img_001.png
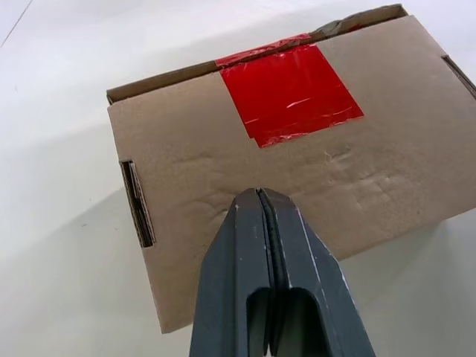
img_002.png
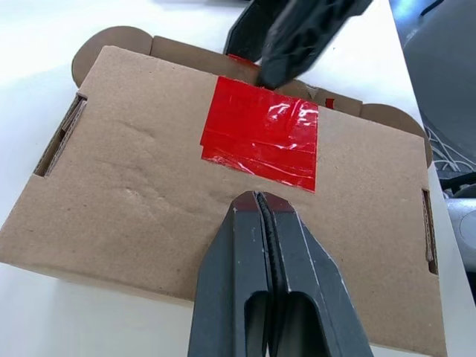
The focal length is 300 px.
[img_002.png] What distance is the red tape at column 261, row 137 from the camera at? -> 11.7 centimetres
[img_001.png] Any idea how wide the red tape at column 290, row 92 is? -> 4.5 centimetres
